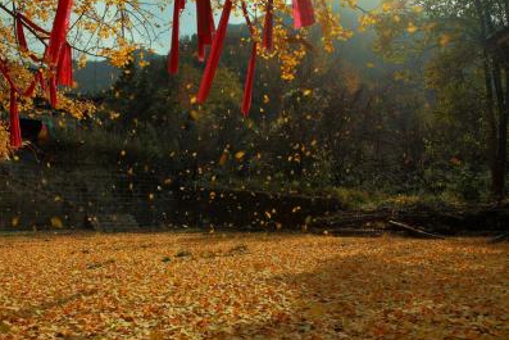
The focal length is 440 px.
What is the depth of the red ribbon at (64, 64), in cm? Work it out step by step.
Edge pixels: (65, 43), (65, 85)
Actual size ≈ 21.7 cm
Apparent size = 85 - 43 = 42 px
Depth = focal length * actual size / apparent size = 440 * 21.7 / 42 = 227.3 cm
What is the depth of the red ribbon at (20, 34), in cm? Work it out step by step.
Edge pixels: (16, 16), (24, 51)
Actual size ≈ 21.8 cm
Apparent size = sqrt((24 - 16)^2 + (51 - 16)^2) = 36 px
Depth = focal length * actual size / apparent size = 440 * 21.8 / 36 = 266.4 cm
